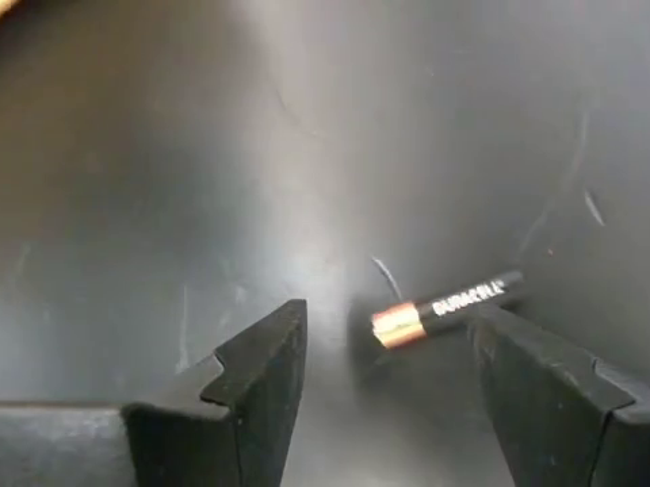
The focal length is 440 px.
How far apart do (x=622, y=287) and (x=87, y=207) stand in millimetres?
196

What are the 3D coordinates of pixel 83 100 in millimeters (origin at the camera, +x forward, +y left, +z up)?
(188, 100, 59)

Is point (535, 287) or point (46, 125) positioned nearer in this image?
point (535, 287)

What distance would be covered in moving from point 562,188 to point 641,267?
0.111 feet

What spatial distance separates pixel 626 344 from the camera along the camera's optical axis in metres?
0.128

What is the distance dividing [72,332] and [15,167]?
77 millimetres

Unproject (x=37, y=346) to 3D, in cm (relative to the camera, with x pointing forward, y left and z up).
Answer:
(17.6, 11.2, -4.0)

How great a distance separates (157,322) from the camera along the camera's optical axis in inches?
6.55

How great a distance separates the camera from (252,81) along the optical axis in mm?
171

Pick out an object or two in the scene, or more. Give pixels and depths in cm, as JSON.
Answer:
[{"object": "black-and-copper battery", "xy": [446, 307], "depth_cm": 13.4}]

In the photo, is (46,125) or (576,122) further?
(46,125)

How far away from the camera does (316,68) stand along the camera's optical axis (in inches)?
6.57

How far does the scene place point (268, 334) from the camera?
0.274 feet

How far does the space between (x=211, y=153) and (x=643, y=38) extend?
0.156 m

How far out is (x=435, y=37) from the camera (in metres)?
0.159

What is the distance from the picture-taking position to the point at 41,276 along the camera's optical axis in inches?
7.10

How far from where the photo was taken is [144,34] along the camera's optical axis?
18.5cm
